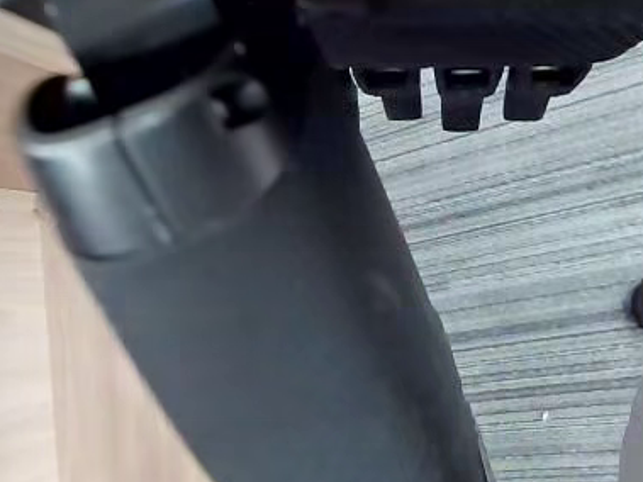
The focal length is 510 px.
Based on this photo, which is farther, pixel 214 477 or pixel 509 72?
pixel 509 72

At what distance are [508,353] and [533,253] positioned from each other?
4.87 inches

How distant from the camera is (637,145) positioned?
0.52m

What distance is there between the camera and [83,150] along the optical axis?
1.89 inches

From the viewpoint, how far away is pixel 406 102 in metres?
0.12

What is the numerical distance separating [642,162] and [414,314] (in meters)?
0.58

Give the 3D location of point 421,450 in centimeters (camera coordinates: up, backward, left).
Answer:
(-2.8, -7.0, -1.4)

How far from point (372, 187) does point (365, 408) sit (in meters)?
0.03

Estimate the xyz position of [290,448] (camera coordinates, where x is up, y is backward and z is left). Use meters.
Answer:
(-0.025, -0.065, 0.003)

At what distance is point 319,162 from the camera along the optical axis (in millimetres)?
54

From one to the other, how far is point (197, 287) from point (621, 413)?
614 mm

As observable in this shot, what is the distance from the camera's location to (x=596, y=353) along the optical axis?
54.6 cm

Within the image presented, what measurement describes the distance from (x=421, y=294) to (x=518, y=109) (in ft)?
0.25

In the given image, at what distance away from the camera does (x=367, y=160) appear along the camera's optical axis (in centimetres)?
6.4

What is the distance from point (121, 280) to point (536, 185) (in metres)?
0.60

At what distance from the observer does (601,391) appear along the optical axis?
21.39 inches

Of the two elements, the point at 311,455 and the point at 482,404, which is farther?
the point at 482,404

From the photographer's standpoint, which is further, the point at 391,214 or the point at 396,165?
the point at 396,165

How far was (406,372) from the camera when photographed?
2.55 inches

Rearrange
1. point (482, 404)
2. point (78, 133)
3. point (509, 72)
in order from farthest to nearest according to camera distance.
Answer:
point (482, 404), point (509, 72), point (78, 133)

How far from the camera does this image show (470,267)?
0.62m

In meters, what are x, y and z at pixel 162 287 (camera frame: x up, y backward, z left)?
(-0.004, -0.054, 0.015)

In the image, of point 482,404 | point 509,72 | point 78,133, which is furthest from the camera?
point 482,404
